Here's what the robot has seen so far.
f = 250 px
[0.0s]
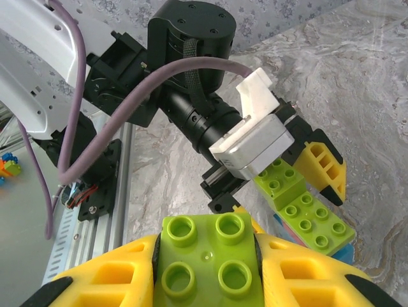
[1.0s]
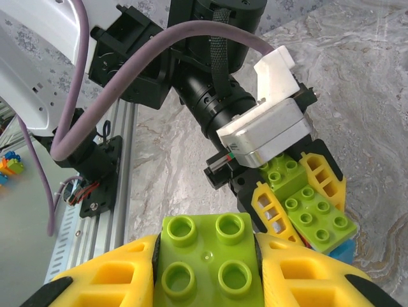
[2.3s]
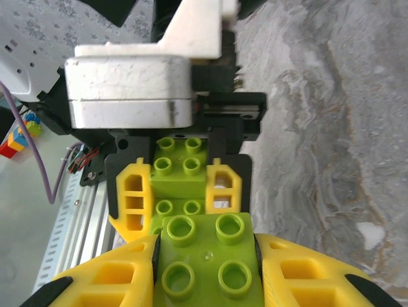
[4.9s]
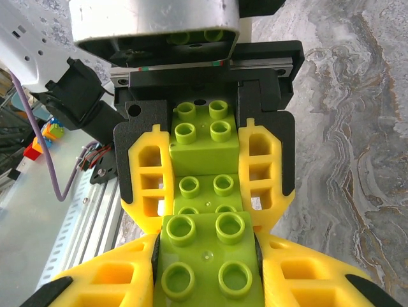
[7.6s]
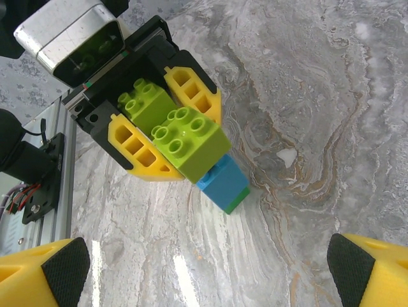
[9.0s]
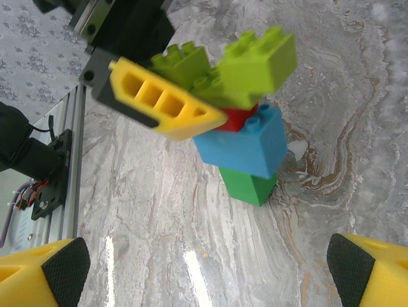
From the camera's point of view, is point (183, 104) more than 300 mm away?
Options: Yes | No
No
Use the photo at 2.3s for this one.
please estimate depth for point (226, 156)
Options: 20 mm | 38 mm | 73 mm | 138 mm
138 mm
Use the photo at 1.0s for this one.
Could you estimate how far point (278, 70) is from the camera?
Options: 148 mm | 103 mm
148 mm
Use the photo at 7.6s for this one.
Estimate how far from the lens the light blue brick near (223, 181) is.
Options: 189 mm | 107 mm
189 mm
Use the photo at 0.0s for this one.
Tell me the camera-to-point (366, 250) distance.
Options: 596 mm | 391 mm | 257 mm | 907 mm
257 mm
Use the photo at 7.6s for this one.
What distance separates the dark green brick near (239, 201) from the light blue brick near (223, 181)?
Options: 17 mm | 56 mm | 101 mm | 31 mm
56 mm
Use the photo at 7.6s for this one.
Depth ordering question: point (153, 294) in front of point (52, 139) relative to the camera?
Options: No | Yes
Yes
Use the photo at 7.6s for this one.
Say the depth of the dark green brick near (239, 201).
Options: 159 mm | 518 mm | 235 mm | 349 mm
235 mm
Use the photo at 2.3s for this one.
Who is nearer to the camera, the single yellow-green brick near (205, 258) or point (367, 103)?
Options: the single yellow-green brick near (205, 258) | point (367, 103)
the single yellow-green brick near (205, 258)
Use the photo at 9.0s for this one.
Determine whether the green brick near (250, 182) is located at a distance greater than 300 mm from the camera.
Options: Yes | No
No
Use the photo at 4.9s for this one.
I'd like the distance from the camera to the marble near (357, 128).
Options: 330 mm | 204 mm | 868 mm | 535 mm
204 mm
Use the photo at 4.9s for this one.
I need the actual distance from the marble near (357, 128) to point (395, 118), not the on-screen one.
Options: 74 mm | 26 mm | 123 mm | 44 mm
26 mm
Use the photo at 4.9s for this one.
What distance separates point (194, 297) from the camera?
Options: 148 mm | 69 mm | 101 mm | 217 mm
69 mm
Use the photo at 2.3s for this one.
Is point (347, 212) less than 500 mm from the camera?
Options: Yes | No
Yes
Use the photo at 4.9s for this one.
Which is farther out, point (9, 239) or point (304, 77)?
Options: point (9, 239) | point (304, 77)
point (9, 239)
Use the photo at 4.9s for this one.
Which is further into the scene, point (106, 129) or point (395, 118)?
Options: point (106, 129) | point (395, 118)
point (106, 129)
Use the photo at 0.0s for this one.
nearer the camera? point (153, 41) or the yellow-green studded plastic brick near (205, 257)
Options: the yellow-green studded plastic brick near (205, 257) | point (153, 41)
the yellow-green studded plastic brick near (205, 257)
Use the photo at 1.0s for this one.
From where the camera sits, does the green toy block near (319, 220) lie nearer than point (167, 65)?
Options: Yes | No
Yes
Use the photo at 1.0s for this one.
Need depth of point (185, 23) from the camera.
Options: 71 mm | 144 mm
144 mm
